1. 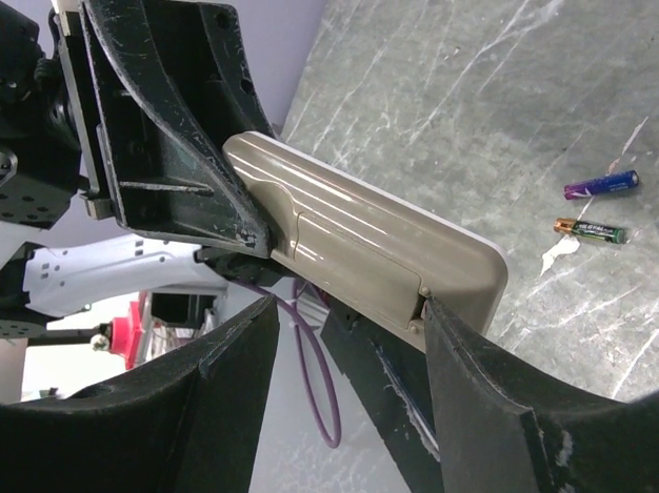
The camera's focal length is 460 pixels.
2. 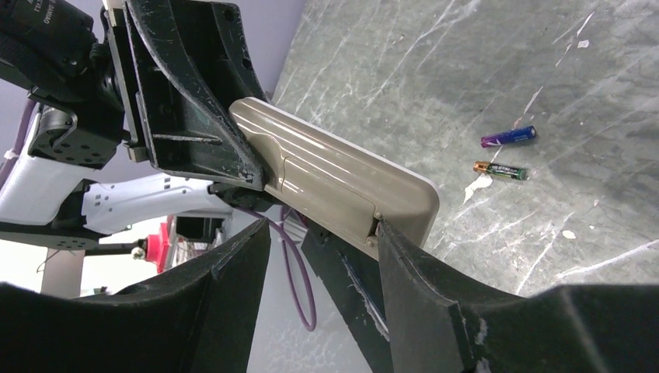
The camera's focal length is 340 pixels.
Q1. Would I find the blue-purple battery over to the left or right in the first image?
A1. right

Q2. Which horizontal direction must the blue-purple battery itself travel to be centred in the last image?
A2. left

